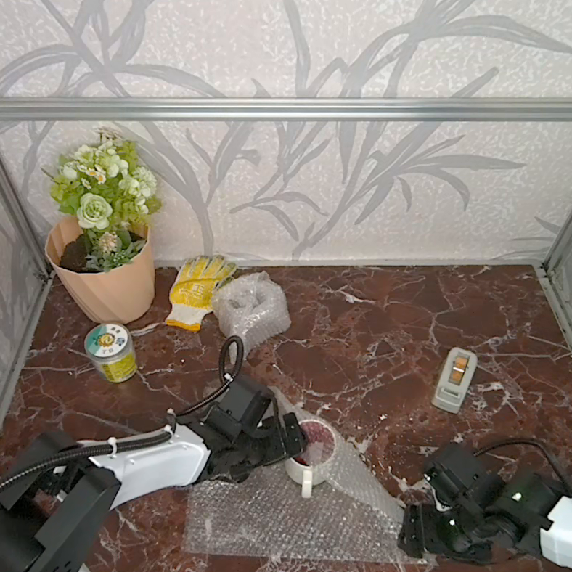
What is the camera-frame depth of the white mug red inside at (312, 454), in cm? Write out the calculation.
Actual span ≈ 11.0 cm
Edges: (300, 486), (323, 422)
Span in pixels = √((323 - 300)² + (486 - 422)²) = 68 px
Focal length ≈ 530 px
Depth = focal length · actual span / span in pixels = 530 · 11.0 / 68 = 85.7 cm
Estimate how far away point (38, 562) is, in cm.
44.4
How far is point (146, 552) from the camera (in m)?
0.836
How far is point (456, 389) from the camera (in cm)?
98.8
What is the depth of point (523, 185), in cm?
111.5
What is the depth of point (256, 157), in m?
1.062
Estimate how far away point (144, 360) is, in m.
1.067
